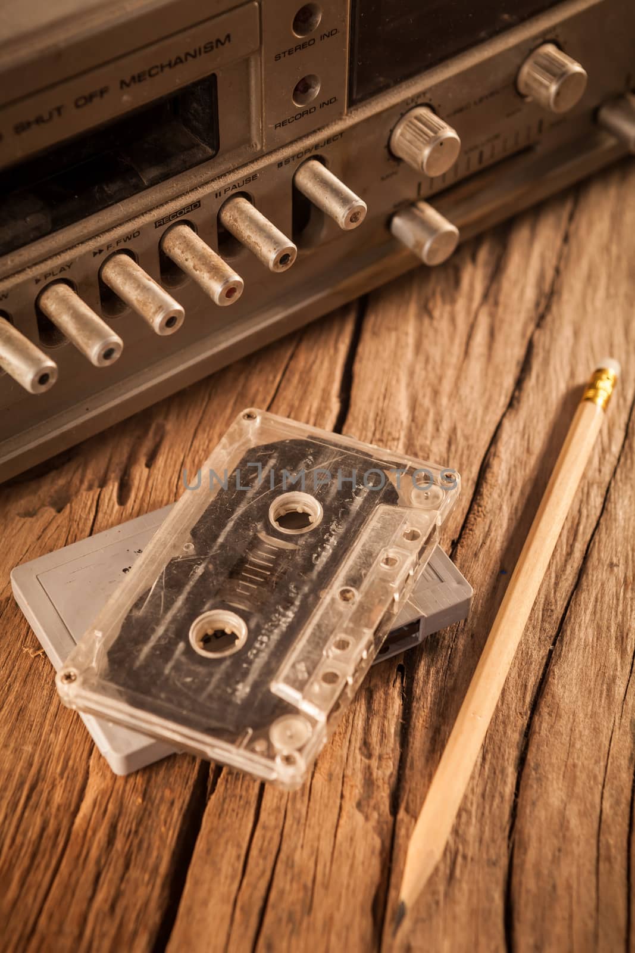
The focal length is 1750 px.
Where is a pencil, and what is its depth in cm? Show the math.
Location: (504, 639)
Opposite edges: (395, 925), (609, 358)
Apparent span = sqrt((609 - 395)^2 + (925 - 358)^2) = 606 px
Real span: about 16.1 cm
Distance from the camera = focal length * real span / apparent span = 1750 * 16.1 / 606 = 46.5 cm
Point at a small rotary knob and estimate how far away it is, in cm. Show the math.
Location: (552, 79)
Opposite edges: (525, 60), (580, 98)
Apparent span = sqrt((580 - 525)^2 + (98 - 60)^2) = 67 px
Real span: about 2.0 cm
Distance from the camera = focal length * real span / apparent span = 1750 * 2.0 / 67 = 52.2 cm
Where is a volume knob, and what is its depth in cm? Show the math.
Location: (425, 142)
Opposite edges: (400, 119), (452, 165)
Apparent span = sqrt((452 - 400)^2 + (165 - 119)^2) = 69 px
Real span: about 2.0 cm
Distance from the camera = focal length * real span / apparent span = 1750 * 2.0 / 69 = 50.7 cm
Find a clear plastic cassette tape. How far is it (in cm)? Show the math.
Location: (263, 595)
Opposite edges: (137, 730), (394, 455)
Apparent span = sqrt((394 - 137)^2 + (730 - 455)^2) = 376 px
Real span: about 9.9 cm
Distance from the camera = focal length * real span / apparent span = 1750 * 9.9 / 376 = 46.1 cm
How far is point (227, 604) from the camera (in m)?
0.458
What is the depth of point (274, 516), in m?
0.481
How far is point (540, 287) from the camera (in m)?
0.588
